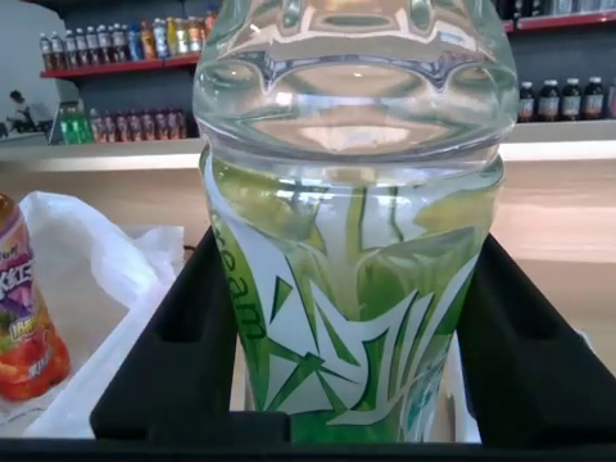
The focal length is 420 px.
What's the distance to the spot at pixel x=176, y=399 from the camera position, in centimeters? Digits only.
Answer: 6.9
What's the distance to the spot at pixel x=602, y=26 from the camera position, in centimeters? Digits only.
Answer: 166.3
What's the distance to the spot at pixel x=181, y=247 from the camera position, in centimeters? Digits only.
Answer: 47.8
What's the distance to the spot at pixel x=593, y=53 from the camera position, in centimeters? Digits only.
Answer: 171.2
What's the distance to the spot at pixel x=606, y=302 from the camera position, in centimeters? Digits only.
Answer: 45.4
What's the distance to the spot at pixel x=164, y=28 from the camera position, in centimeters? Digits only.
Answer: 195.1
